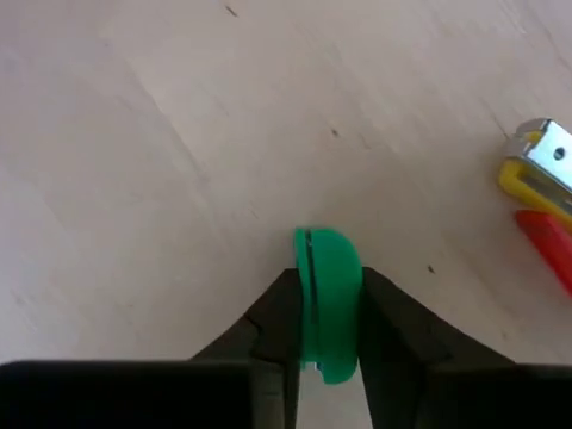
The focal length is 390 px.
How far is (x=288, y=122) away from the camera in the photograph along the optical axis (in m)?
0.11

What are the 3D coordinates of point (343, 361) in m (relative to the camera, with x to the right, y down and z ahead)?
(0.013, 0.034, 0.088)

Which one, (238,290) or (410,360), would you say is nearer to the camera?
(410,360)

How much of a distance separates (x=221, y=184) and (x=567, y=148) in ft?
0.28

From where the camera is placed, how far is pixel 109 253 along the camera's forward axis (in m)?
0.12

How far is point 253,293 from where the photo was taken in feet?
0.36

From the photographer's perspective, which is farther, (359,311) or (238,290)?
(238,290)

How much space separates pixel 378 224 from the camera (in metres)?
0.10

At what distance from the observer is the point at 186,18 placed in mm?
110

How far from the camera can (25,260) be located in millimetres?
118

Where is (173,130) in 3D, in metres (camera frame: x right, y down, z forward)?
(-0.032, -0.024, 0.112)

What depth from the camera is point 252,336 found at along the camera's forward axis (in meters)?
0.07

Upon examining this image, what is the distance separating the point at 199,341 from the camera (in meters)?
0.11

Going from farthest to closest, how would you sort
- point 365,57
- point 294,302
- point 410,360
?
point 365,57
point 294,302
point 410,360

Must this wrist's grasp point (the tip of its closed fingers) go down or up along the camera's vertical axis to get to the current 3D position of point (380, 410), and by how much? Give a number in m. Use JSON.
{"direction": "down", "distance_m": 0.019}

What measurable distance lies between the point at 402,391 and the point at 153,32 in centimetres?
11.1

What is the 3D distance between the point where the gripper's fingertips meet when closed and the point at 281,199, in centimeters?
2.7

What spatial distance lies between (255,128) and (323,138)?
1.9cm

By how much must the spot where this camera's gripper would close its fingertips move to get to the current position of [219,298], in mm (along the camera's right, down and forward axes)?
(-30, 4, 2)

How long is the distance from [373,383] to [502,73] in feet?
0.28

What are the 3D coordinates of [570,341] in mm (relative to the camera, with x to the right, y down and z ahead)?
(75, 34, 100)

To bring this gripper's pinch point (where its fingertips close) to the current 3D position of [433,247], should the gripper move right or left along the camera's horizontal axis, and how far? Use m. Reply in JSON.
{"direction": "right", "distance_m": 0.029}

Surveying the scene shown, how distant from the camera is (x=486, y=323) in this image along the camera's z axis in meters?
0.10

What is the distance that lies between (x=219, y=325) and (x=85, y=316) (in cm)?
4.2

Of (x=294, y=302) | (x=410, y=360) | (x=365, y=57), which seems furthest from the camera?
(x=365, y=57)

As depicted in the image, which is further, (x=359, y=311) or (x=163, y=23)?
(x=163, y=23)

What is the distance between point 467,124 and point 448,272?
40mm
